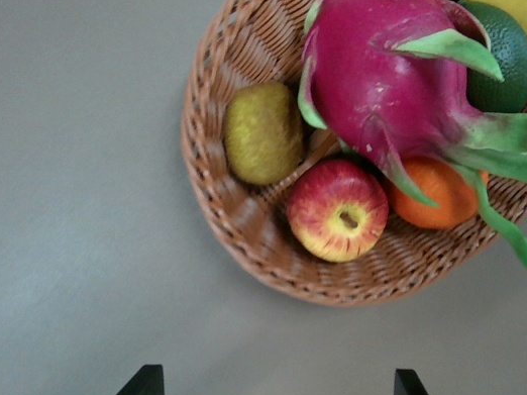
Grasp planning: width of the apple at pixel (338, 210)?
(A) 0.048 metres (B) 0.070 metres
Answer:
(B) 0.070 metres
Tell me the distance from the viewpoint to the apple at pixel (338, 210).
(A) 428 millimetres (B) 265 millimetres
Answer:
(B) 265 millimetres
